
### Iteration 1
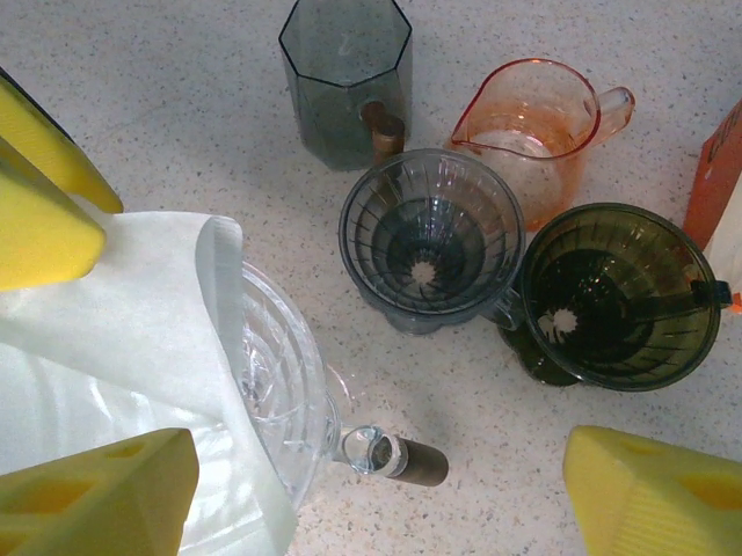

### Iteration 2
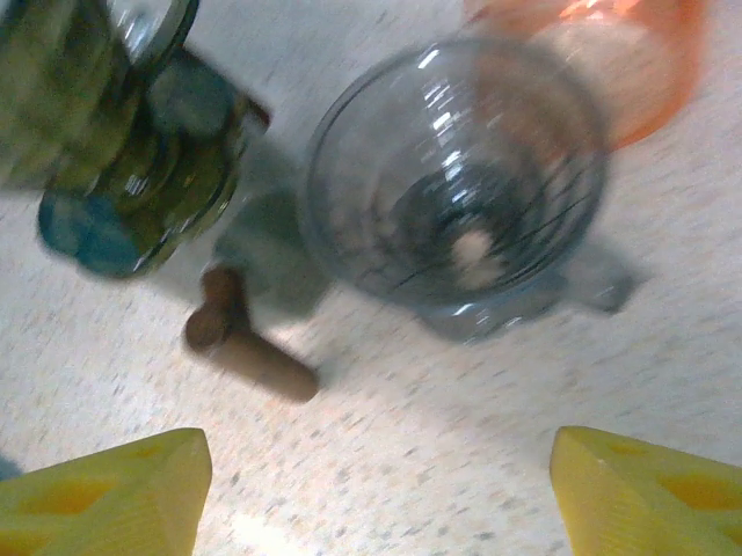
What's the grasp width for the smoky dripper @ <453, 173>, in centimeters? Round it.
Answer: 10 centimetres
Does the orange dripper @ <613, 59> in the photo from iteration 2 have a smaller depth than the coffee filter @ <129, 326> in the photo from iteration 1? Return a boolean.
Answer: False
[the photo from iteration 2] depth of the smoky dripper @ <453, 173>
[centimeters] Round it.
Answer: 20 centimetres
